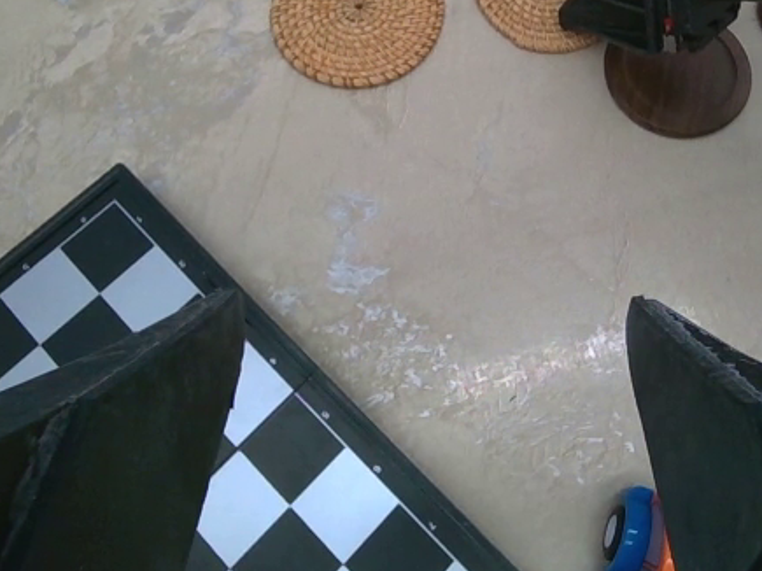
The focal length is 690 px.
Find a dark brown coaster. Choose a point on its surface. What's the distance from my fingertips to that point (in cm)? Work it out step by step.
Where the fingertips would meet: at (434, 313), depth ≈ 14.8 cm
Dark brown coaster: at (689, 93), depth ≈ 40.8 cm
Forward = object depth - fingertip depth = 40.8 - 14.8 = 26.0 cm
Right of the fingertips ≈ 13.8 cm
Down from the fingertips ≈ -8.8 cm
Straight-line distance = sqrt(forward^2 + right^2 + down^2) = sqrt(26.0^2 + 13.8^2 + (-8.8)^2) = 30.7 cm
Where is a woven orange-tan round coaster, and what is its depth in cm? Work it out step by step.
Location: (358, 11)
Opposite edges: (270, 14), (444, 14)
Size in pixels = 444 - 270 = 174 px
Physical size ≈ 10.7 cm
Depth = focal length * physical size / size in pixels = 690 * 10.7 / 174 = 42.4 cm
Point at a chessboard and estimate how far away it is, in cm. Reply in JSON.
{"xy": [323, 522], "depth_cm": 30.8}
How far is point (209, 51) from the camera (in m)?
0.42
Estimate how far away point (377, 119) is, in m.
0.40
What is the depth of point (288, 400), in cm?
32.7
